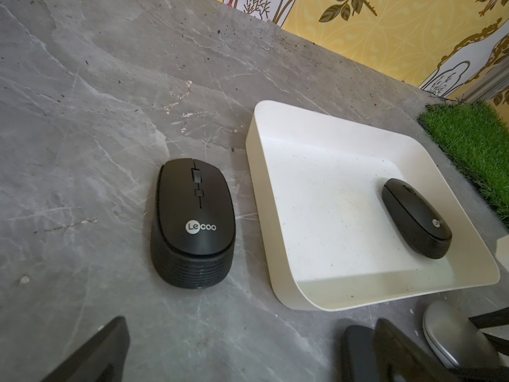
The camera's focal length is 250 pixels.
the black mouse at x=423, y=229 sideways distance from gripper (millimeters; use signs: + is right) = 197
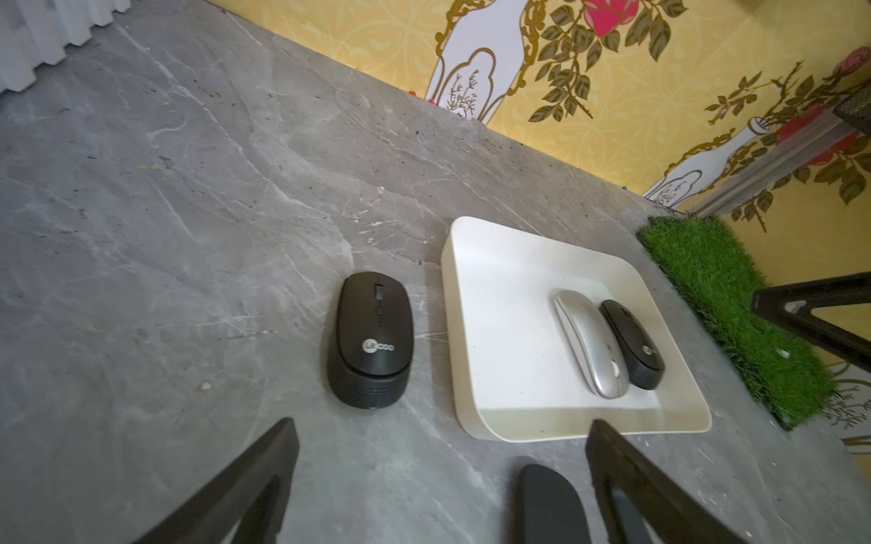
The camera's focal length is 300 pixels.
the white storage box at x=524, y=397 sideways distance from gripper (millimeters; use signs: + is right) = 77
